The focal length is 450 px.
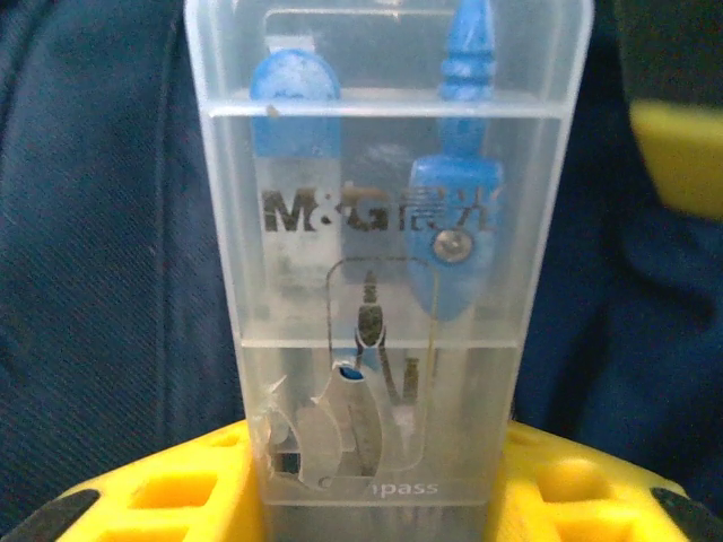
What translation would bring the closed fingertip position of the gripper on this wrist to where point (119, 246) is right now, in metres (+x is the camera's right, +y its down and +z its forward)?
(-0.074, -0.044, 0.041)

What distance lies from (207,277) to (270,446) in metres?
0.083

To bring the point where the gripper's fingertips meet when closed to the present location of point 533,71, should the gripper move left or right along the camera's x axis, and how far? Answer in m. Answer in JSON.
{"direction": "right", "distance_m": 0.020}

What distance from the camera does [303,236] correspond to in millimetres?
59

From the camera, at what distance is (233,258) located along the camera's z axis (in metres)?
0.060

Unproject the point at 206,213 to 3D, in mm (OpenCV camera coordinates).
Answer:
(-52, -21, 148)

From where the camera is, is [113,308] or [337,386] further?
[113,308]

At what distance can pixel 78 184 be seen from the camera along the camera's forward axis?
13.7 cm

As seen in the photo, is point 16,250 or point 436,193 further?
point 16,250

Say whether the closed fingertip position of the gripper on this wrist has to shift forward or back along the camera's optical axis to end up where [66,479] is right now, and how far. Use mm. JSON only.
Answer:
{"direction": "forward", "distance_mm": 23}

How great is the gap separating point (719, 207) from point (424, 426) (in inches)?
3.14

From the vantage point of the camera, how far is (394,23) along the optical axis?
0.050 m

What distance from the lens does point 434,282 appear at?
6.1cm

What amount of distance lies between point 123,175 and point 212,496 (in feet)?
0.381

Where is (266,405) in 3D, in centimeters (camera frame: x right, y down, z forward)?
(-1.4, 2.0, 6.7)

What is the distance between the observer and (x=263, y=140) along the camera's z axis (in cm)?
5.5

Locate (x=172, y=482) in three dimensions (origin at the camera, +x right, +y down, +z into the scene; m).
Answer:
(-0.030, 0.033, 0.069)

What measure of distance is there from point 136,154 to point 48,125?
0.027m

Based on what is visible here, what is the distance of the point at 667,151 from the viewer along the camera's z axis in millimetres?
81

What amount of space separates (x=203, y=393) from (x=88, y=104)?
104mm

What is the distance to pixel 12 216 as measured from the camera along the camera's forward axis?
0.128 m

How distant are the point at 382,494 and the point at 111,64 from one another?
16.6 cm

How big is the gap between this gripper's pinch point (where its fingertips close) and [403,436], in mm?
28

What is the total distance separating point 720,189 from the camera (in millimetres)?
86

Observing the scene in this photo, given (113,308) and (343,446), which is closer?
(343,446)
